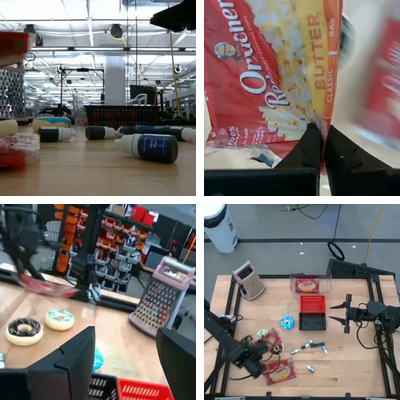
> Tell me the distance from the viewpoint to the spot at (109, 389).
33.4 centimetres
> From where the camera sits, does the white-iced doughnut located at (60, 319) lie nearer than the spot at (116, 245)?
yes
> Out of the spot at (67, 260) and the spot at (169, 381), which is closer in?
the spot at (169, 381)
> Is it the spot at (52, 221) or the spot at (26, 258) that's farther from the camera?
the spot at (52, 221)
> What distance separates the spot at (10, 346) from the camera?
40.1 centimetres
